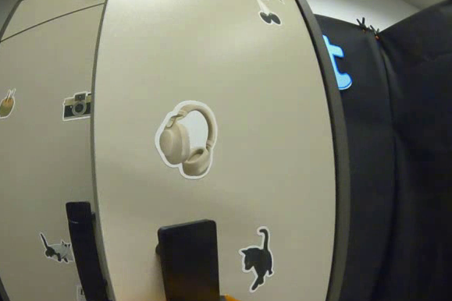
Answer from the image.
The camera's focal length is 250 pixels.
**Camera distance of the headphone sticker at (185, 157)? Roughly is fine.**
13 centimetres

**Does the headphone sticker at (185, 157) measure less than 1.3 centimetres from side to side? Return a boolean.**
false

